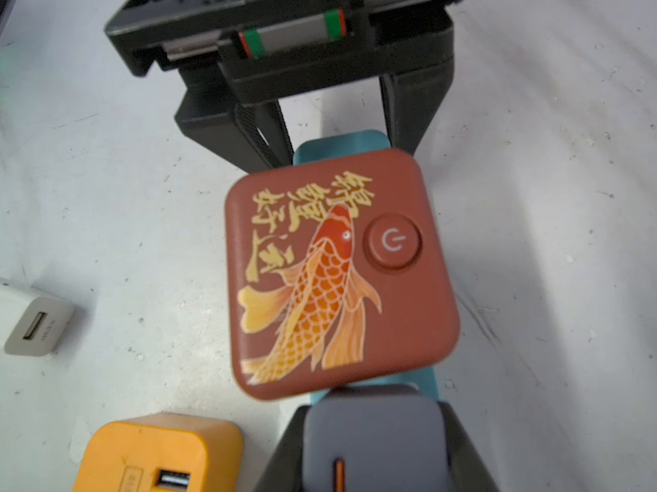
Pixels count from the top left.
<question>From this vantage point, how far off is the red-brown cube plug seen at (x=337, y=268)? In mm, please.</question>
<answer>The red-brown cube plug seen at (x=337, y=268) sits 88 millimetres from the camera.</answer>
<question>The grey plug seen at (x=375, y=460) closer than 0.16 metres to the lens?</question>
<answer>Yes</answer>
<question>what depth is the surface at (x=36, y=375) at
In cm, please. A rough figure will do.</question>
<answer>Relative to the camera, the surface at (x=36, y=375) sits at a depth of 20 centimetres.</answer>
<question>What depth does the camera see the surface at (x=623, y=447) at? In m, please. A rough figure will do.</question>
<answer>From the viewpoint of this photo, the surface at (x=623, y=447) is 0.14 metres away.</answer>
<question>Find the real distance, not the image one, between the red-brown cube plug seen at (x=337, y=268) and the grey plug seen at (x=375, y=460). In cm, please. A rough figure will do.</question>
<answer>The red-brown cube plug seen at (x=337, y=268) and the grey plug seen at (x=375, y=460) are 4 centimetres apart.</answer>
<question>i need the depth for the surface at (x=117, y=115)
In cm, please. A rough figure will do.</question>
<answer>In camera coordinates, the surface at (x=117, y=115) has a depth of 25 centimetres.</answer>
